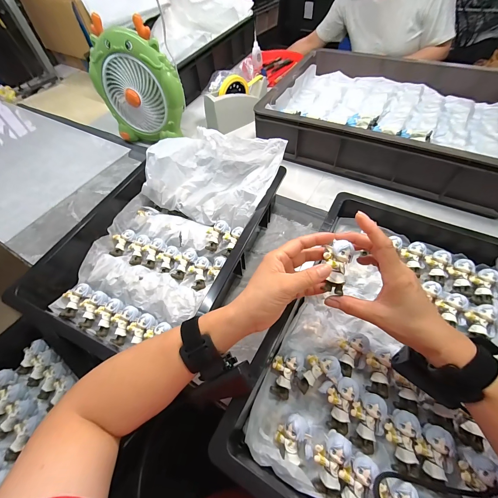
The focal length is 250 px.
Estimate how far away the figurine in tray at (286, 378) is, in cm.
33.3
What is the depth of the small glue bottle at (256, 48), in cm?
89.7
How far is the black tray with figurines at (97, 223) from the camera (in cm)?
45.4
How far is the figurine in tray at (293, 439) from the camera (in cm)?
29.2
